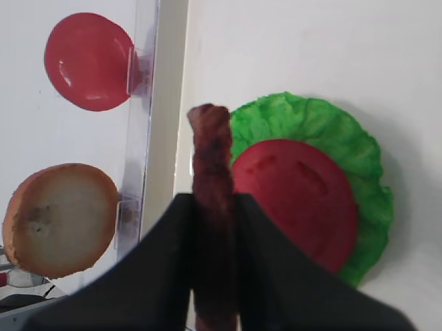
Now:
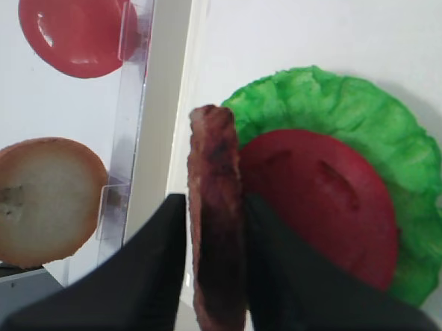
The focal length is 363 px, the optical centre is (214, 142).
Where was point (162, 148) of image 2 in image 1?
[167, 166]
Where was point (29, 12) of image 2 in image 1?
[52, 59]
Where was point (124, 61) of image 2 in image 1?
[131, 95]
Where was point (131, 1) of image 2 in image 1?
[135, 47]
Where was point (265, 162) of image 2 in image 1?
[256, 166]
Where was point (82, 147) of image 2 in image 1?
[97, 171]
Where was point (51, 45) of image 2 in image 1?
[70, 85]
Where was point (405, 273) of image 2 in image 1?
[364, 237]
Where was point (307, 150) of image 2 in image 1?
[286, 154]
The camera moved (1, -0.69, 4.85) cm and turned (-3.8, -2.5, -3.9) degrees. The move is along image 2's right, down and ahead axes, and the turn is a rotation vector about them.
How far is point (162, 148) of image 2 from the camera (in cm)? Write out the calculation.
Match in image 1: (167, 166)
Lens distortion: small
With the camera's turn undone = (167, 166) rotated by (3.8, 2.5, 3.9) degrees = (182, 139)
Shift in x = 182 - 162 = 20 px
Pixels from centre = 182 - 214 = -32 px
Depth = (focal length * move right - pixels from centre * move ahead) / shift = (363 * 1 - (-32) * 4.85) / 20 = (363 - (-155.2)) / 20 = 518.2 / 20 = 25.9 cm
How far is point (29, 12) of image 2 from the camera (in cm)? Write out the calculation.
Match in image 1: (52, 59)
Lens distortion: small
With the camera's turn undone = (52, 59) rotated by (3.8, 2.5, 3.9) degrees = (75, 25)
Shift in x = 75 - 29 = 46 px
Pixels from centre = 75 - 214 = -139 px
Depth = (focal length * move right - pixels from centre * move ahead) / shift = (363 * 1 - (-139) * 4.85) / 46 = (363 - (-674.15)) / 46 = 1037.15 / 46 = 22.5 cm
